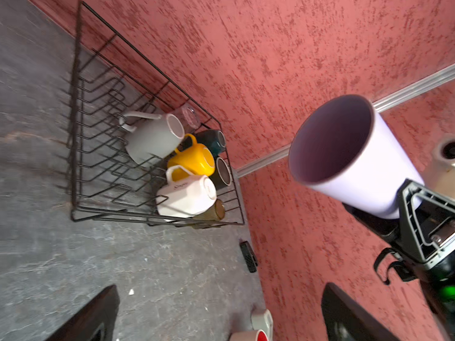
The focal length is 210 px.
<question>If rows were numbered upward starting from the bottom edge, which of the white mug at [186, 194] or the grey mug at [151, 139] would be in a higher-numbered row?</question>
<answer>the grey mug</answer>
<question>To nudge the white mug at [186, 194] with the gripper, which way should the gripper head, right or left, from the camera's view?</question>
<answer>left</answer>
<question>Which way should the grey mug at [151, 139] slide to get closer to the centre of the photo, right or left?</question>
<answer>right</answer>
